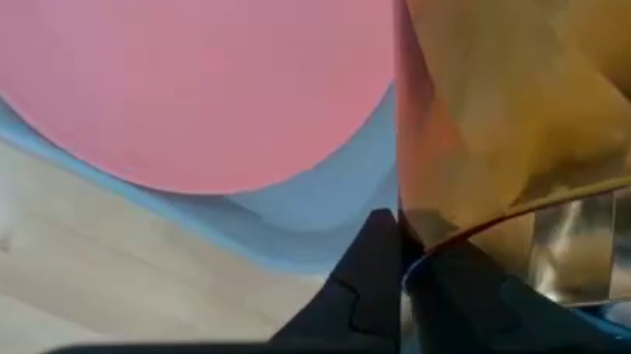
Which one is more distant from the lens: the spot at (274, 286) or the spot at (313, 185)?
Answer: The spot at (274, 286) is further.
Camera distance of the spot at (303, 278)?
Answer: Approximately 35.7 cm.
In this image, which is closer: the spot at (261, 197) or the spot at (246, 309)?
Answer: Should be the spot at (261, 197).
